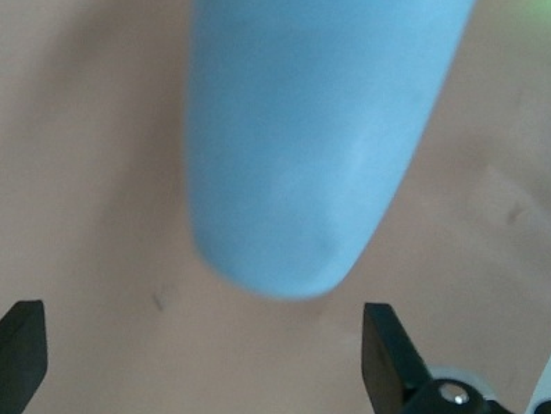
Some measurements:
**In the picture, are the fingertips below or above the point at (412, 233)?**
Below.

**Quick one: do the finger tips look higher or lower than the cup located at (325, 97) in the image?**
Lower.

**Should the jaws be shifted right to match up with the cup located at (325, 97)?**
Yes.

